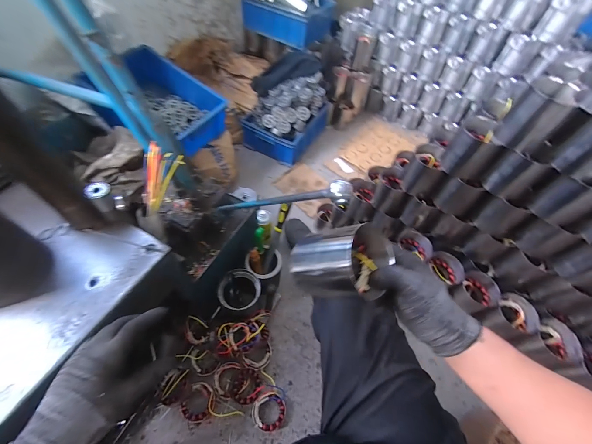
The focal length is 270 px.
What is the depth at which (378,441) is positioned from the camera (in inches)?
15.88

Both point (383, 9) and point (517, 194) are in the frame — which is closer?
point (517, 194)

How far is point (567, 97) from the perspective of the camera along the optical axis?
45.4 centimetres

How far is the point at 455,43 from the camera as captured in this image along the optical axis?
117.7 cm

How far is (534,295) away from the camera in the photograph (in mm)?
671

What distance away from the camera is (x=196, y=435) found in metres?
0.690

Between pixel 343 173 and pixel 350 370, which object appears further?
pixel 343 173

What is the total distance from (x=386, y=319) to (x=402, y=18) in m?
1.400

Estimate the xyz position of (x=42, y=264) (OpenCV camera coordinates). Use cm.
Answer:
(-44.1, 7.4, 46.3)

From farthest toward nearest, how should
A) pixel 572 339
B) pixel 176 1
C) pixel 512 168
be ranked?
1. pixel 176 1
2. pixel 572 339
3. pixel 512 168

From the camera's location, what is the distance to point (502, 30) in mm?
1062

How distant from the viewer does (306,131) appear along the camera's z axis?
1249mm

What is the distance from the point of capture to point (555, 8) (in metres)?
0.941

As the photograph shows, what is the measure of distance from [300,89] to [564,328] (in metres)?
1.121

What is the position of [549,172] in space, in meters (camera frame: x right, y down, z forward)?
(0.491, -0.097, 0.513)

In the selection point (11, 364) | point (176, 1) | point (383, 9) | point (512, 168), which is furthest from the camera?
point (383, 9)

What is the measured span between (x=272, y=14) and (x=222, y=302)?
1341 mm

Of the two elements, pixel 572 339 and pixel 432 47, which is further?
pixel 432 47

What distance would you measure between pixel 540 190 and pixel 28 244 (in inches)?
37.70

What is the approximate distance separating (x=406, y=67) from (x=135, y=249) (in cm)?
146.3

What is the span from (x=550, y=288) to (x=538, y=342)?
0.129 metres

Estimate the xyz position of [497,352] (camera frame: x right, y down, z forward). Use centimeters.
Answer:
(22.9, 14.7, 30.1)

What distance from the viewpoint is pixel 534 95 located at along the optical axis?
0.463 metres
